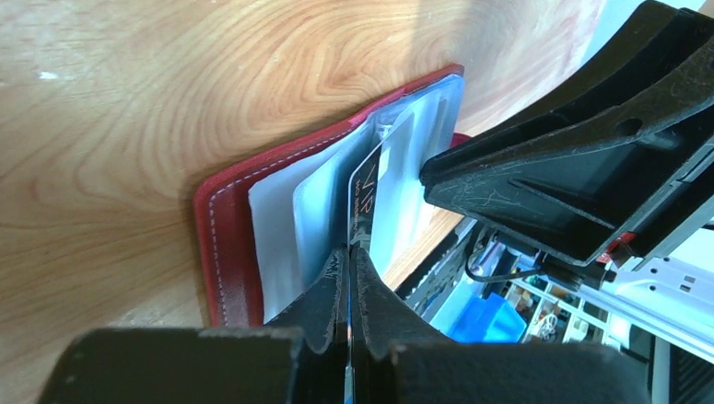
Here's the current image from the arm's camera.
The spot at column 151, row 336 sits 3.3 cm from the camera.
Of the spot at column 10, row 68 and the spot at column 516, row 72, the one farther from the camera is the spot at column 516, row 72.
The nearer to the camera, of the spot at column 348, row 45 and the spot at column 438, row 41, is the spot at column 348, row 45.
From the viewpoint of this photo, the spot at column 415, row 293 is 35.5 cm away.
